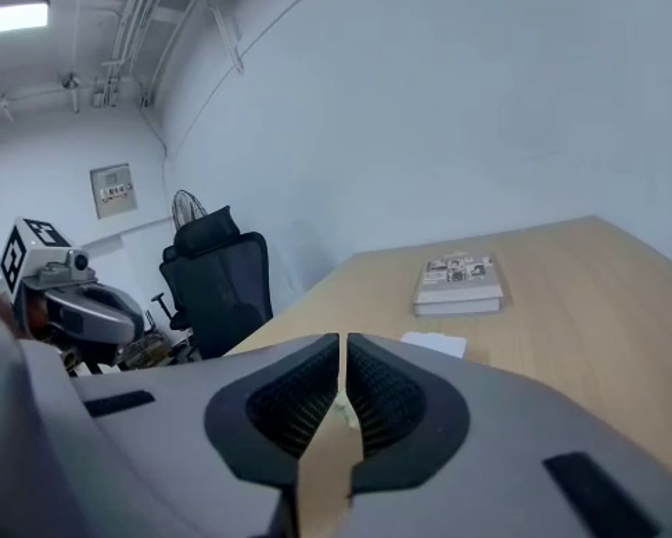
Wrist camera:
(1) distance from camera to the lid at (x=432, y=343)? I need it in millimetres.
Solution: 274 mm
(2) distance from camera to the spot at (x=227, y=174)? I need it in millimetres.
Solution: 1388 mm
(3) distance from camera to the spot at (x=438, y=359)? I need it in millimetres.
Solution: 77 mm
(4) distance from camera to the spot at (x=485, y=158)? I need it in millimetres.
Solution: 565 mm
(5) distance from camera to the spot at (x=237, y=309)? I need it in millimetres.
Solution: 899 mm
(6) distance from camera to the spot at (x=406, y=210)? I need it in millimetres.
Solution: 810 mm
